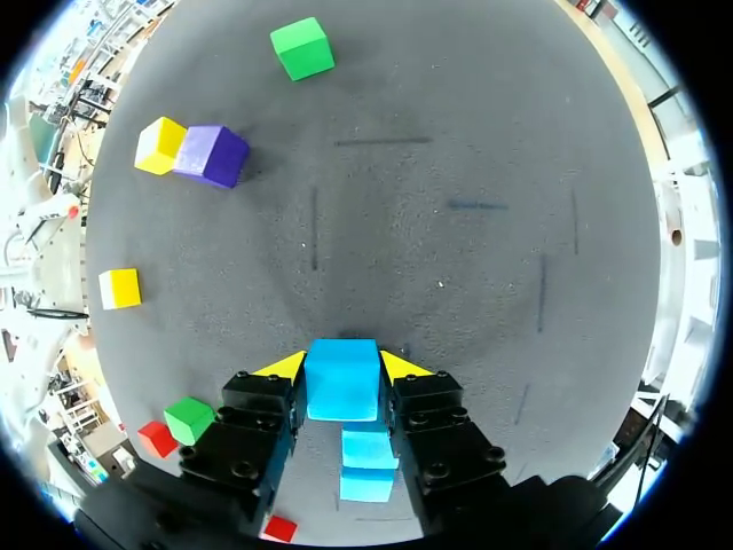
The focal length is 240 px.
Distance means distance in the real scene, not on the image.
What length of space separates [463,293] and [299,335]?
8.9cm

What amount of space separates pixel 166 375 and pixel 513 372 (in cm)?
25.8

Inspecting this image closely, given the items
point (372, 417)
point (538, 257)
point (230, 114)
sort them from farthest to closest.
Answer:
point (230, 114) > point (538, 257) > point (372, 417)

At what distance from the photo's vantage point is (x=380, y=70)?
0.11 meters

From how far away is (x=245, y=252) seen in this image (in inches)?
5.08

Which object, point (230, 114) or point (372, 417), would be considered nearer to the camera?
point (372, 417)

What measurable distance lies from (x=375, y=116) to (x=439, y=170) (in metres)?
0.05

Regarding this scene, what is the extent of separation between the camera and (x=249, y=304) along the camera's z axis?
0.426 feet

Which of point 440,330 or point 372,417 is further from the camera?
point 440,330

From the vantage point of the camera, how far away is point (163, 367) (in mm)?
146

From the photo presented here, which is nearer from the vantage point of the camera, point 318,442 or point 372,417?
point 372,417

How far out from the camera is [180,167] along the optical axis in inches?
3.98

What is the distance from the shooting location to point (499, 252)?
111mm

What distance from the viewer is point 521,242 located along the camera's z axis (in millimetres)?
108

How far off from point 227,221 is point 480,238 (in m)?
0.14

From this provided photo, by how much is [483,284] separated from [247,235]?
0.13m

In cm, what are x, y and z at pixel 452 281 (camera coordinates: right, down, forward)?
(5.1, 0.7, 11.5)

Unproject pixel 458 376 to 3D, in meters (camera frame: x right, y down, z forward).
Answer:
(0.060, 0.061, 0.116)

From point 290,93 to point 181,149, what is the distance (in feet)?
0.25

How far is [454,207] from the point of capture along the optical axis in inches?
4.46

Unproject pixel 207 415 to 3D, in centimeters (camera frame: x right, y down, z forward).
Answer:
(-10.9, 11.2, 13.4)

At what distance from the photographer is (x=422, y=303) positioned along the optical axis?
118 mm

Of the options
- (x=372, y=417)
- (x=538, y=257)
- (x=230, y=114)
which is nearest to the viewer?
(x=372, y=417)
